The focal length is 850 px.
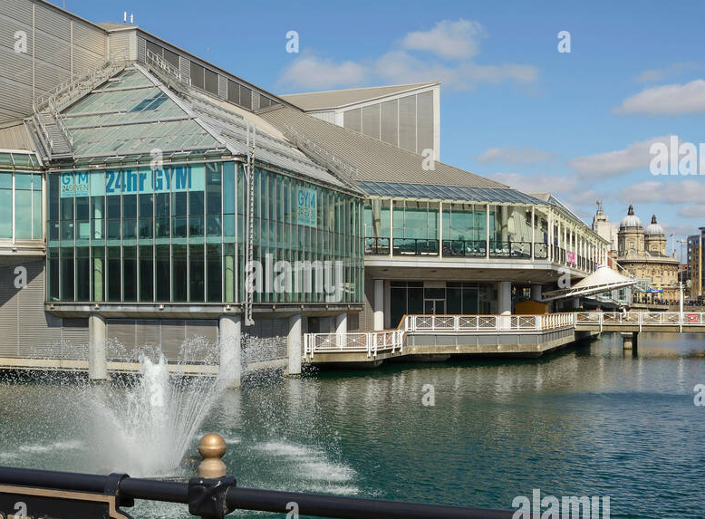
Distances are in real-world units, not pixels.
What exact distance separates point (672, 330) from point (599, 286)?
705 cm

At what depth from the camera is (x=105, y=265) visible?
142 feet

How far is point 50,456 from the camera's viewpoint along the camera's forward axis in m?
22.7

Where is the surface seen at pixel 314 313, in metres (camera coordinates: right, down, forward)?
(-2.26, 3.25, 50.27)

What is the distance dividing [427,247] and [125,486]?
56.2 meters

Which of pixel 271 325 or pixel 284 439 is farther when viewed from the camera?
pixel 271 325

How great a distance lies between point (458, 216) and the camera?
60.4 meters

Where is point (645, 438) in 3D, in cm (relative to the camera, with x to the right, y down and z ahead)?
(966, 595, 2831)

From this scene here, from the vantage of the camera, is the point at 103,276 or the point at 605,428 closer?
the point at 605,428

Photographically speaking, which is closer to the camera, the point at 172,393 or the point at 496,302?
the point at 172,393

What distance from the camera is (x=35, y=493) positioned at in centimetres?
389

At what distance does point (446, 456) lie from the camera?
78.9ft

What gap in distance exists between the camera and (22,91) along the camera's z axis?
52.5 metres

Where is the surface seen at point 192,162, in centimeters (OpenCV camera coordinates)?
(-787, -475, 4150)

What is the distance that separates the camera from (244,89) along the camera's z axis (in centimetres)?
7093

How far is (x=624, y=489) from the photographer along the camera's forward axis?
20852 mm

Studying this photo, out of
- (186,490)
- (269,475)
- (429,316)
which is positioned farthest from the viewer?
(429,316)

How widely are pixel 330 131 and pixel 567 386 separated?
34697mm

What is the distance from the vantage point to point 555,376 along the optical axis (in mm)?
49867

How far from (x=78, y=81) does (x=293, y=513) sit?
2234 inches

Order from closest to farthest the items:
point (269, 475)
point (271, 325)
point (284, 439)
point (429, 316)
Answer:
point (269, 475), point (284, 439), point (271, 325), point (429, 316)

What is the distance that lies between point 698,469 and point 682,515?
5385 mm

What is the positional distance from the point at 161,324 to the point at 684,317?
54.0 meters
